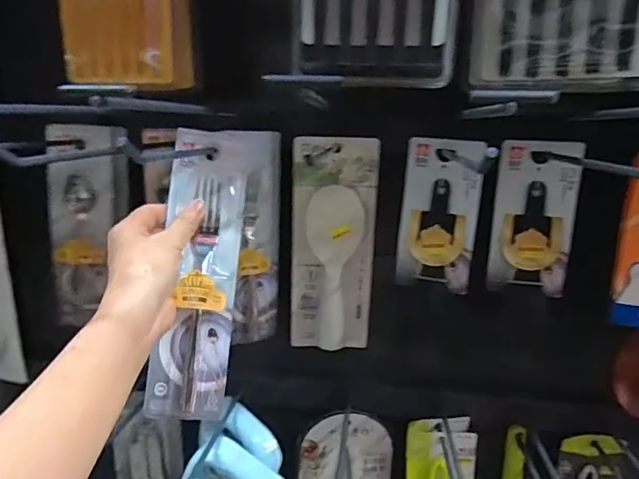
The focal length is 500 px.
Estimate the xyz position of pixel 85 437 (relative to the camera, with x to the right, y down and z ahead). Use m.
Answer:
(-0.143, 0.120, 0.303)

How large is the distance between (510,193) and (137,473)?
59.0 cm

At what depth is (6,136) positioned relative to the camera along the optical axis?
50.0 cm

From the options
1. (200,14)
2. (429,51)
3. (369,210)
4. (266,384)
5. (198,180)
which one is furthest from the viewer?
(266,384)

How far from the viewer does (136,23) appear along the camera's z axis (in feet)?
1.51

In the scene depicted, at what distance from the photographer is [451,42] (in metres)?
0.37

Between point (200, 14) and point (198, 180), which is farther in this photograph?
point (200, 14)

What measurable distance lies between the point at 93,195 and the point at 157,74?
0.17 m

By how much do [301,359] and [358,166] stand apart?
273 millimetres

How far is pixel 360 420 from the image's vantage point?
63.2 cm

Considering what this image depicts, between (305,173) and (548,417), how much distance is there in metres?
0.41

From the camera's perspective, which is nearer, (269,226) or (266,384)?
(269,226)

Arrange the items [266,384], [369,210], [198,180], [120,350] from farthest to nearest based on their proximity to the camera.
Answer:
[266,384]
[369,210]
[198,180]
[120,350]

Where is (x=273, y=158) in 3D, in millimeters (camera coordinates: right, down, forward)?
(-52, -91, 559)

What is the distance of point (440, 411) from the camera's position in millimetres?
643

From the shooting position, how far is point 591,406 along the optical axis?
0.59 metres

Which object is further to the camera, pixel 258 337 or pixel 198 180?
pixel 258 337

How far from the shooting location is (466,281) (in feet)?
1.72

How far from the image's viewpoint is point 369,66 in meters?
0.36

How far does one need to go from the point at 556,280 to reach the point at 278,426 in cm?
38.3

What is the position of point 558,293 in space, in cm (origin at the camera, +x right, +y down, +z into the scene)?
(24.6, 5.5, 52.0)

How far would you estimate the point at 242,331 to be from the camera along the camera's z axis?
0.59 m

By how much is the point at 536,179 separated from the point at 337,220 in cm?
21.0
